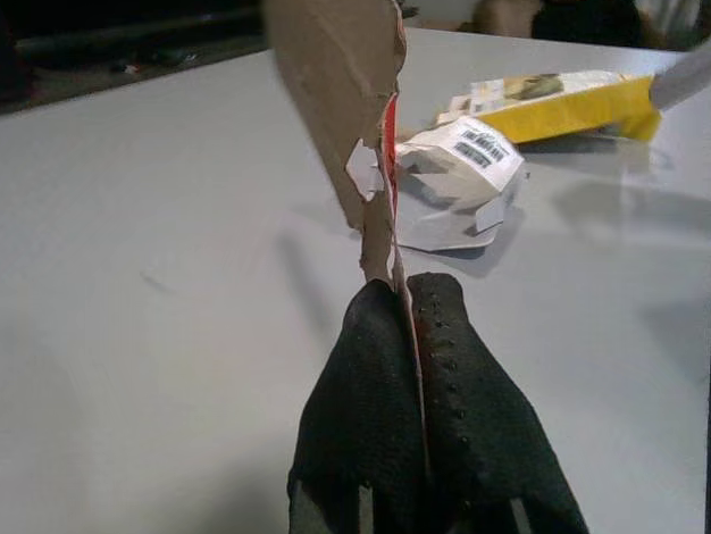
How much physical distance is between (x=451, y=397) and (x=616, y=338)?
0.203 metres

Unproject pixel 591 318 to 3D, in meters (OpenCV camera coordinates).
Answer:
(0.123, 0.027, 0.239)

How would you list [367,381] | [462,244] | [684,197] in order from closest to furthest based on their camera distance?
[367,381] → [462,244] → [684,197]

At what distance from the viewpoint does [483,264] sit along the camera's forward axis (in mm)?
281

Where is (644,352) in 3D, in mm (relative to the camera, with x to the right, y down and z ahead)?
(139, 41, 220)

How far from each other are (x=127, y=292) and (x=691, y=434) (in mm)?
282

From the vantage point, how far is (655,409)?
0.195 meters

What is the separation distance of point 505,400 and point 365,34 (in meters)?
0.072

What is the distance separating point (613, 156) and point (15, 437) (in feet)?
1.509

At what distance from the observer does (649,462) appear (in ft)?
0.577

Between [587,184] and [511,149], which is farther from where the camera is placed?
[587,184]

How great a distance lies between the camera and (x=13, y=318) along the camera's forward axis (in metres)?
0.253

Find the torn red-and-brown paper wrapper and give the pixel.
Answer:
(351, 117)

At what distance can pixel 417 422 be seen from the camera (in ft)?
0.203

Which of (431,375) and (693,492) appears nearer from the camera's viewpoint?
(431,375)

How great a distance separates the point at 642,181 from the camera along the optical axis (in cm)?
36.9

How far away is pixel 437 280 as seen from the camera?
88 millimetres

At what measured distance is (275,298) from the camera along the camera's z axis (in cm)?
25.8
